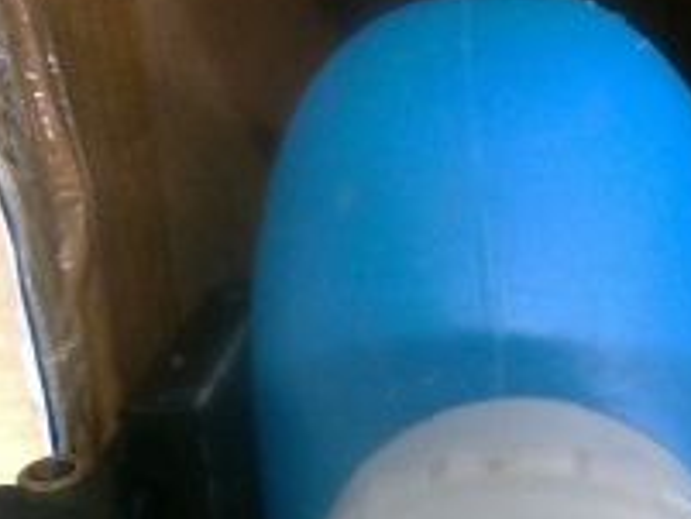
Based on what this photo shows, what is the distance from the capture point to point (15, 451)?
0.30m

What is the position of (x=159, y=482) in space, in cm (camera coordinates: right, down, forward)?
(-1.7, 2.1, 7.2)

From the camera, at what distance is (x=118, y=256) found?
0.07m

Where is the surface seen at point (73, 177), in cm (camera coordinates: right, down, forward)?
(-2.7, -0.8, 7.9)

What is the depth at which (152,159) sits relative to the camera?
0.10 metres

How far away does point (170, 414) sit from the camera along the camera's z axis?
0.229ft

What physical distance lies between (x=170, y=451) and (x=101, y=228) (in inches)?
1.05

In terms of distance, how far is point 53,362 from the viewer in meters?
0.07

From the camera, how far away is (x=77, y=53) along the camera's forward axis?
0.08m

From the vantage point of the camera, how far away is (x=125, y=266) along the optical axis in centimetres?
7.6

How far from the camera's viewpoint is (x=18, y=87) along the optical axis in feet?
0.24

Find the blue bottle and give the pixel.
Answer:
[524,259]
